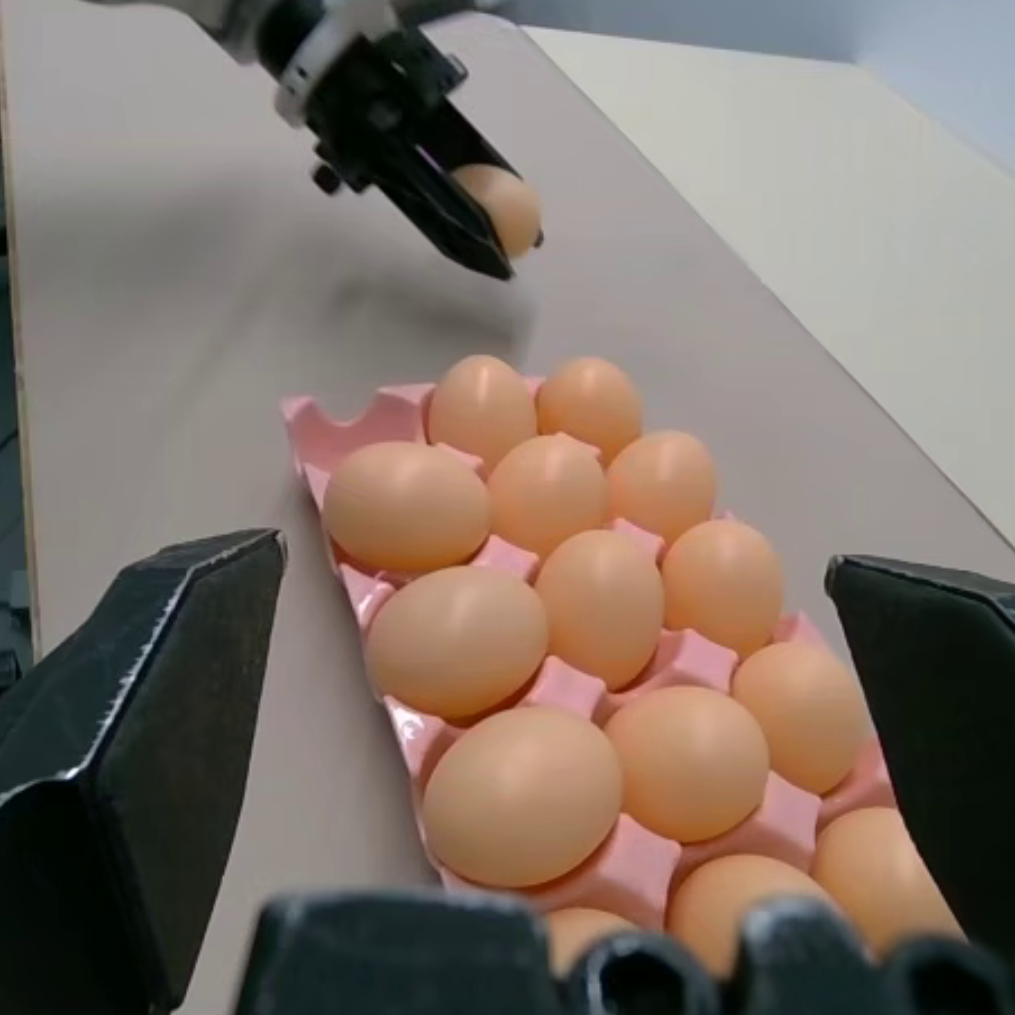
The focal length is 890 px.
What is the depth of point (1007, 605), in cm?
7.4
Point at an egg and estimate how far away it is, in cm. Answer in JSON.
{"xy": [522, 796], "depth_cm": 19.5}
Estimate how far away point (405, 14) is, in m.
0.331
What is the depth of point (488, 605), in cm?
23.2
